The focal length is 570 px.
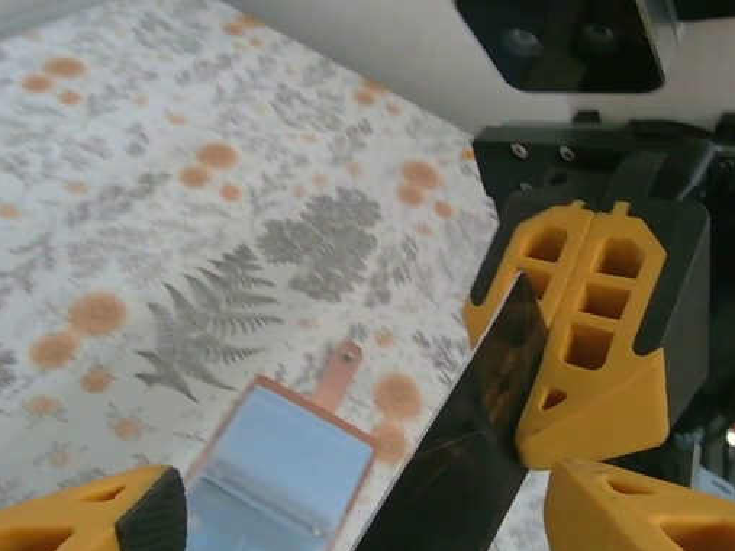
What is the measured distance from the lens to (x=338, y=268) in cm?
51.6

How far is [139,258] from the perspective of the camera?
46.7cm

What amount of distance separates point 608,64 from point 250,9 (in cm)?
83.8

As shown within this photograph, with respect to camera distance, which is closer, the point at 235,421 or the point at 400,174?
the point at 235,421

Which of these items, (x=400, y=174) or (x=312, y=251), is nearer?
(x=312, y=251)

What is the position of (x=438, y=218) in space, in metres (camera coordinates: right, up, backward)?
(0.074, 0.059, -0.597)

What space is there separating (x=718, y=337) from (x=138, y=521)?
17.7 cm

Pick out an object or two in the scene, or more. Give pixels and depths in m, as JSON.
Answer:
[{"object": "card holder", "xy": [273, 487], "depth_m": 0.364}, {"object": "black credit card", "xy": [474, 460], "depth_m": 0.125}]

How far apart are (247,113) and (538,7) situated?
544mm

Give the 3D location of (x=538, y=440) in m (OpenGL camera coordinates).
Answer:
(0.040, -0.039, -0.135)

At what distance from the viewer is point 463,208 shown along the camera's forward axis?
2.029ft

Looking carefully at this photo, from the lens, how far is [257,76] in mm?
681

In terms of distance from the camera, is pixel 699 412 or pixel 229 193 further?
pixel 229 193

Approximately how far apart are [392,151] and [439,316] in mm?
229

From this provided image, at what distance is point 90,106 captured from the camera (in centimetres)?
57.2

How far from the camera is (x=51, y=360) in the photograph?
1.287ft

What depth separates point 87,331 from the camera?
0.413 meters

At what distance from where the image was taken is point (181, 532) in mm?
93
